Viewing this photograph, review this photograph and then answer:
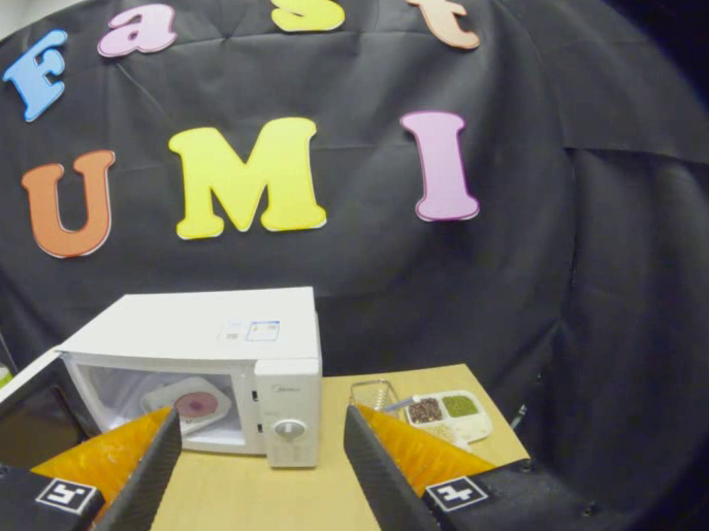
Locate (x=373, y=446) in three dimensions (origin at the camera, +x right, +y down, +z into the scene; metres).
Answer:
(0.012, 0.075, 0.106)

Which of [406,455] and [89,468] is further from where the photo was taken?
[406,455]

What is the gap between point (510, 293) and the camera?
86.1 centimetres

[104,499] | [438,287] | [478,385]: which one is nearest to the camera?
[104,499]

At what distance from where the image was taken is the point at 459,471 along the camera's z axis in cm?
8.5

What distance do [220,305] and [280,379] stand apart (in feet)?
0.862

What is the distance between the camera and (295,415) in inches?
15.23

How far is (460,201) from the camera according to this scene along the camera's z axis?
2.559 feet

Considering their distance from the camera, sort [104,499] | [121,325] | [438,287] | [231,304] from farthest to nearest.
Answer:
[438,287] > [231,304] > [121,325] > [104,499]

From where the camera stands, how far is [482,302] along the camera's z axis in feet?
2.812

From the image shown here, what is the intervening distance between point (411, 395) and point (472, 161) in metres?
0.625

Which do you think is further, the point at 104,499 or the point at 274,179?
the point at 274,179

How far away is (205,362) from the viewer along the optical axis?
1.203 ft

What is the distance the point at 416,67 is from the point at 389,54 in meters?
0.075

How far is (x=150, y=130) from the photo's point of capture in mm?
627

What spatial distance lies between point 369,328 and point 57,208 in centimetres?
87.4

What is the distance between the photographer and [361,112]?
71.3 cm

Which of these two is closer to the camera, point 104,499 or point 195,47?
point 104,499

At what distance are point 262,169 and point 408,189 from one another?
13.63 inches

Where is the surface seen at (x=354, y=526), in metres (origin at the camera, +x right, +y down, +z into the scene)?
(0.042, 0.401, 0.322)

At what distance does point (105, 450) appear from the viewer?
0.073 meters

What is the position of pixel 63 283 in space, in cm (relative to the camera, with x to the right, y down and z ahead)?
(-73.0, 4.1, 59.5)

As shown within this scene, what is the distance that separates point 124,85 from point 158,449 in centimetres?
90.9
